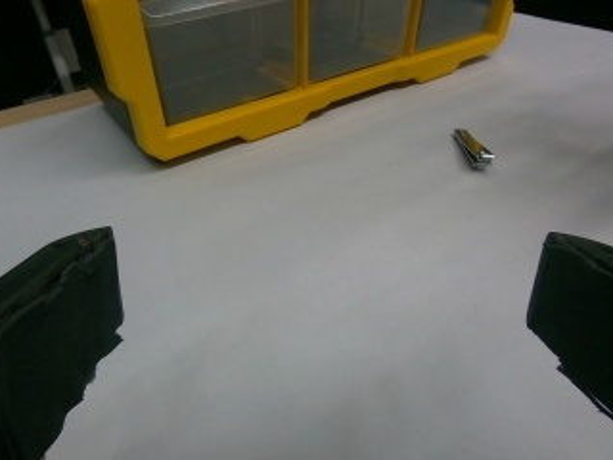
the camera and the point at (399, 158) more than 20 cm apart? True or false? true
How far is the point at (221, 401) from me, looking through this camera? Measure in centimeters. 16.2
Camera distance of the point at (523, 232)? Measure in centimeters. 24.1
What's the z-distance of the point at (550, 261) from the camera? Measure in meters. 0.085
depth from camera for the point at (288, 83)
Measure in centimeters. 32.3
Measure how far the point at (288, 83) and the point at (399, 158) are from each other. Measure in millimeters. 104
